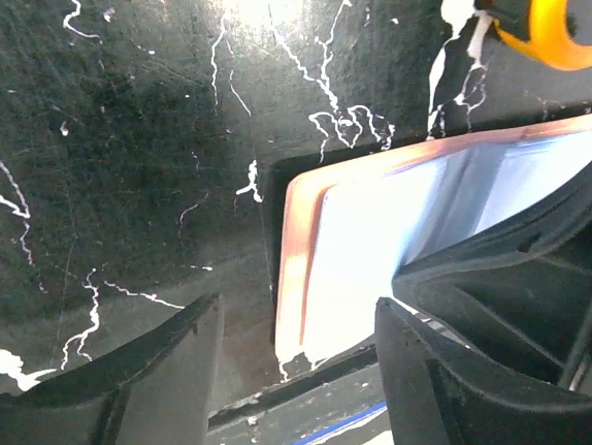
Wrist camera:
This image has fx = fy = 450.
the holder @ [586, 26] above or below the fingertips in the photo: above
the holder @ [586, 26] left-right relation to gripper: right
